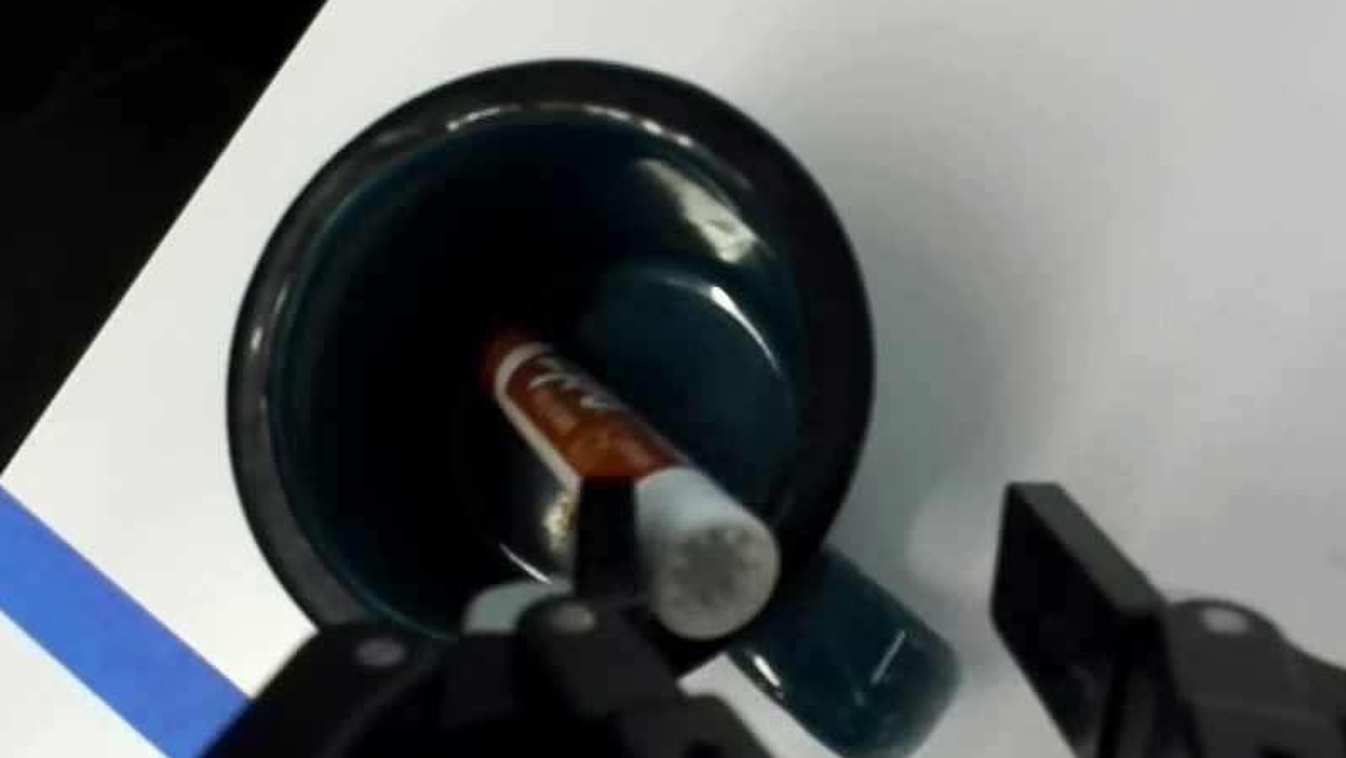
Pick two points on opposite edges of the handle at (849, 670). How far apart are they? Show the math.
True size ≈ 2.5 cm
Edge pixels: (800, 725), (908, 606)
Size in pixels = √((908 − 800)² + (725 − 606)²) = 161 px
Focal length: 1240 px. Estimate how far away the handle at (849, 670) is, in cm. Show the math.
Distance = focal length × true size / size in pixels = 1240 × 2.5 / 161 = 19.3 cm
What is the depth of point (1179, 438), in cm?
25.8
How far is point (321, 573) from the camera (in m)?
0.195
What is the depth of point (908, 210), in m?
0.276
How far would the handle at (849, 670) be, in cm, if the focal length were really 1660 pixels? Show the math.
Distance = focal length × true size / size in pixels = 1660 × 2.5 / 161 = 25.8 cm
